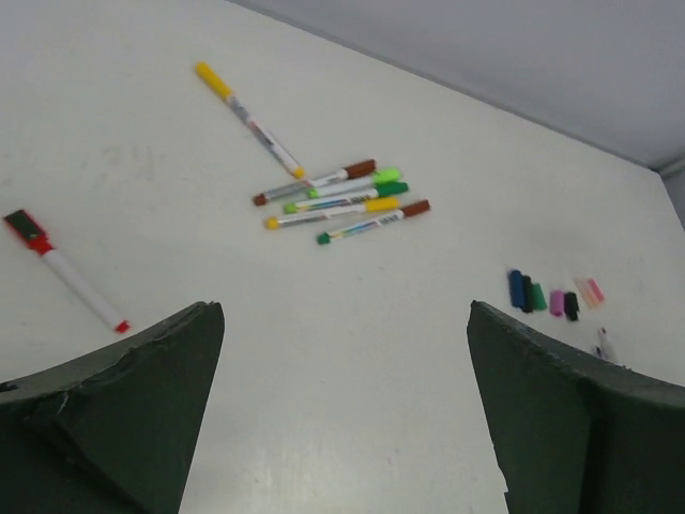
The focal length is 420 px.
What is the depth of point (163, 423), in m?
0.104
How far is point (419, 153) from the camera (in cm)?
48.6
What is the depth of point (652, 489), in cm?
6.1
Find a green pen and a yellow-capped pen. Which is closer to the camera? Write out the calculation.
Green pen: at (386, 176), depth ≈ 43.2 cm
Yellow-capped pen: at (203, 70), depth ≈ 39.1 cm
Depths: 39.1 < 43.2
Answer: yellow-capped pen
